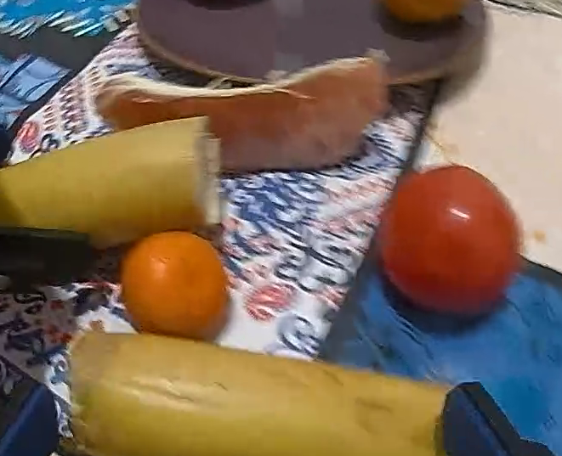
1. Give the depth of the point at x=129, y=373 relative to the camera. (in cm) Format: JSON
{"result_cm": 11.8}
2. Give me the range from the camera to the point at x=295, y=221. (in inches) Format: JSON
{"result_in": 7.5}
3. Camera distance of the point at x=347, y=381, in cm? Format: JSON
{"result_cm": 12.5}
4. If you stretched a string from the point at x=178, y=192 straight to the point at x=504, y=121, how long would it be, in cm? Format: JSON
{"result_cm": 16.4}
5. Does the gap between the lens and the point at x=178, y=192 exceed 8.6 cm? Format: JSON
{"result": true}
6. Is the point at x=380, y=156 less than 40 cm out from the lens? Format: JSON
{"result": true}
